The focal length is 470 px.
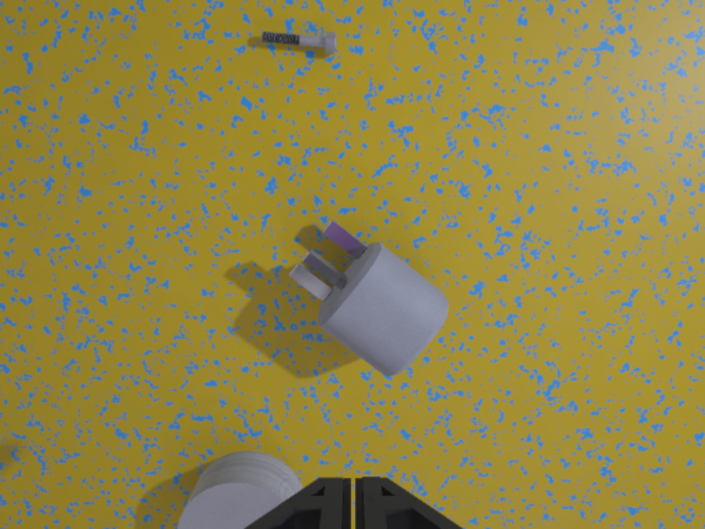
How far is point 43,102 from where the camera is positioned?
185mm

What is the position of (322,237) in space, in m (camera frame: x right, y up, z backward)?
(-0.012, 0.011, -0.196)

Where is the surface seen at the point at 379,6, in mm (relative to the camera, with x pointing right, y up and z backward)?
(10, 99, -179)

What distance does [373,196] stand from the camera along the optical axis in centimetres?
19.2

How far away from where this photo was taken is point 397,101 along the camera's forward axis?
18.5cm

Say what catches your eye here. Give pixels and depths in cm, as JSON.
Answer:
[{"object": "plug", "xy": [373, 302], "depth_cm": 16.2}, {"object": "bolt", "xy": [303, 40], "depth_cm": 17.6}, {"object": "cylinder", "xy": [238, 491], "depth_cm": 19.3}]

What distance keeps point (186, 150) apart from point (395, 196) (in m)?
0.09

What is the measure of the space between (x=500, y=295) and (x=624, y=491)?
0.11m

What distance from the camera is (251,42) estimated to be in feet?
0.59

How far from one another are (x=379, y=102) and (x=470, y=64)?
3.8cm

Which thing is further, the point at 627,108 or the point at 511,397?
the point at 511,397

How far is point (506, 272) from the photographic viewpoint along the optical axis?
0.20 meters

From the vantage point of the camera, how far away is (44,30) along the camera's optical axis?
180mm

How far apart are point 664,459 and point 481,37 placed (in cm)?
20.4

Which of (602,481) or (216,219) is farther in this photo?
(602,481)

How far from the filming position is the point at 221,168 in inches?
7.48

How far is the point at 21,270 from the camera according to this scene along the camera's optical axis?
0.20 meters
